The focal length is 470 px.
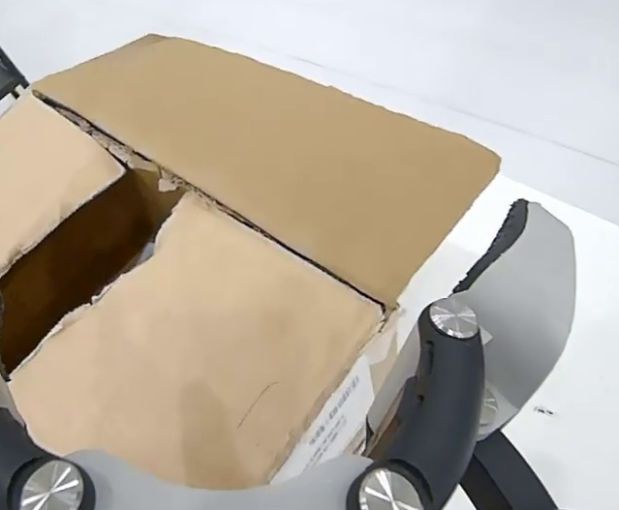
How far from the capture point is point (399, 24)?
57.18 inches

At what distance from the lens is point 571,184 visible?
1.099m

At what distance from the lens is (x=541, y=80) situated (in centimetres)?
125.1

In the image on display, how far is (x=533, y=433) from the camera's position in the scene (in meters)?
0.317

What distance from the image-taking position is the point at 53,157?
28.3cm

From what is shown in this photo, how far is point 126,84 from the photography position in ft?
0.994

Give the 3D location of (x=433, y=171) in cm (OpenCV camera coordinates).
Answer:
(6.1, -4.2, 24.7)

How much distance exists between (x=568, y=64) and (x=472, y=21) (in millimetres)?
313

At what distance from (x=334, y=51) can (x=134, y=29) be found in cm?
88.6

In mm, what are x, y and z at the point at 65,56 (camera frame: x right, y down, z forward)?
(-1031, -812, 1723)

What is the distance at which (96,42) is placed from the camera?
68.27 inches

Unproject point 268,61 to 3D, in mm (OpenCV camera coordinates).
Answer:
(-149, -638, 1482)

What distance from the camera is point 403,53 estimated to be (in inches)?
54.63

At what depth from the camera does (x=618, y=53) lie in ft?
4.113
